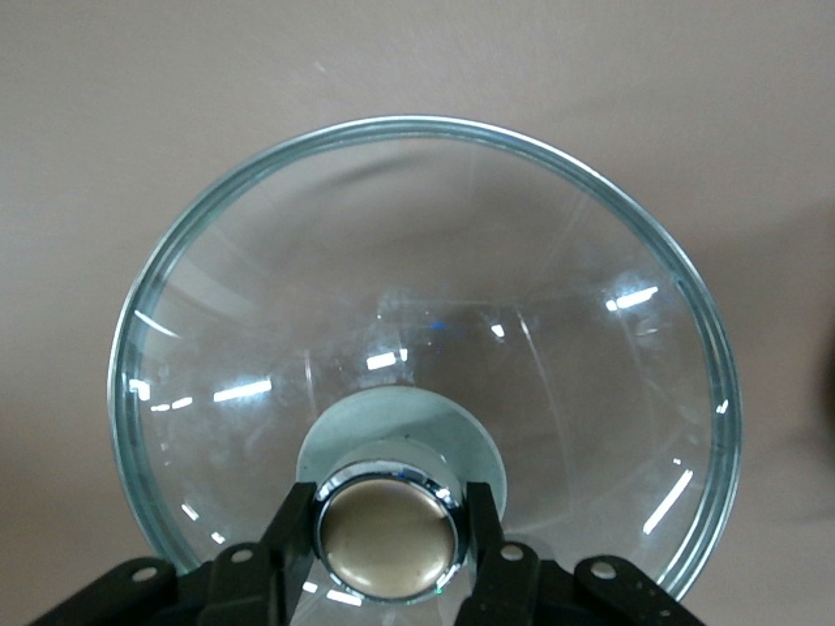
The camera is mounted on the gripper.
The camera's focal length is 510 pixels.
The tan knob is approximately 4cm in width.
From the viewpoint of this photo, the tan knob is 14cm away.
